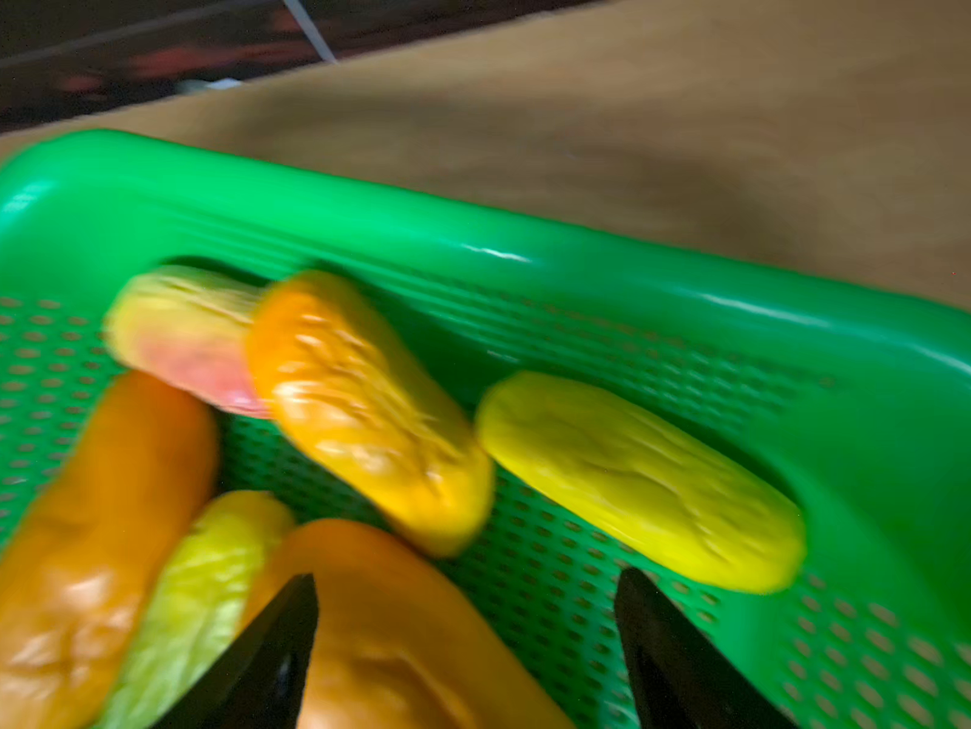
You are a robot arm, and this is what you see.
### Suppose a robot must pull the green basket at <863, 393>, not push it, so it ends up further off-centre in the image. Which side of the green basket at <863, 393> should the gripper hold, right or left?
Right

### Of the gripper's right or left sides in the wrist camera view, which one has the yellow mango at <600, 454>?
Right

